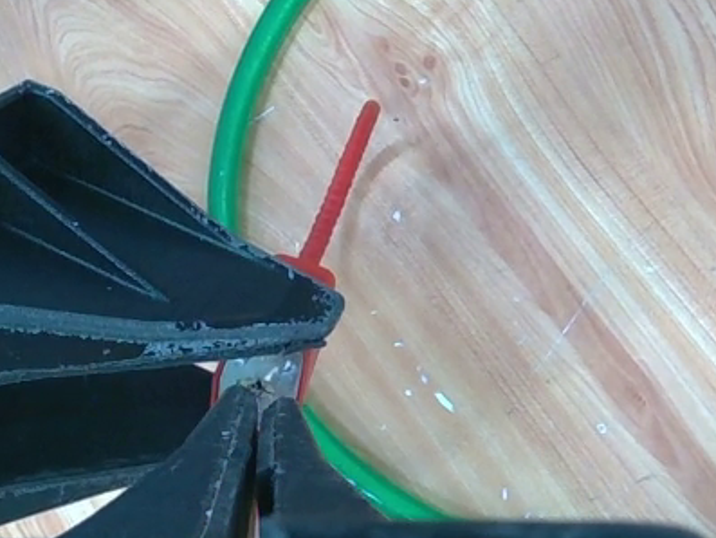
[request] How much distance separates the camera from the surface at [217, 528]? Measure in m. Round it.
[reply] 0.08 m
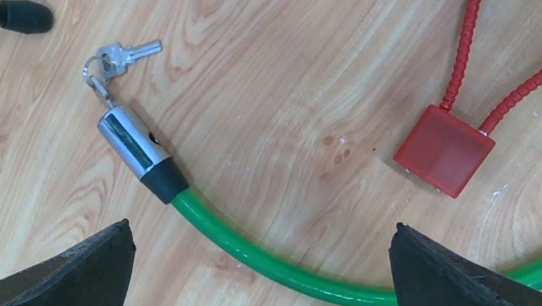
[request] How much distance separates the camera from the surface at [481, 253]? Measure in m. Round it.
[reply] 0.22 m
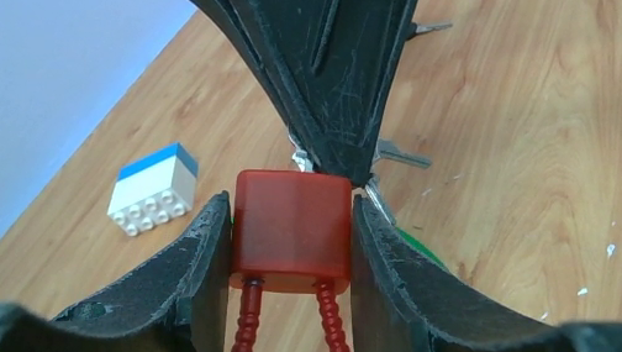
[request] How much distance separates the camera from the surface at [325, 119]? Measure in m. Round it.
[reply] 0.16 m
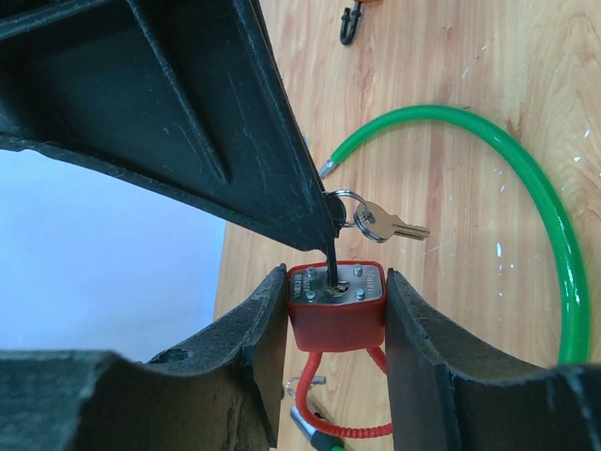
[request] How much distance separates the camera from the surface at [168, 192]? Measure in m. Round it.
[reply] 0.11 m
